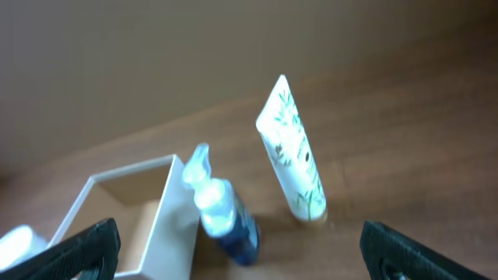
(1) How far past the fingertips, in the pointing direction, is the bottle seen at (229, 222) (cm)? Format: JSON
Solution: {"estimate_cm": 15.3}
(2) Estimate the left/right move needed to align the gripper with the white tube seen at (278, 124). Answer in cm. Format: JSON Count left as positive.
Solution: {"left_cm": -2.9}
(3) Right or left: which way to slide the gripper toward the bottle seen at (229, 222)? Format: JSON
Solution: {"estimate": "left"}
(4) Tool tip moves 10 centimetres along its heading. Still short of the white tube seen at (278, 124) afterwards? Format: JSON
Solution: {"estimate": true}
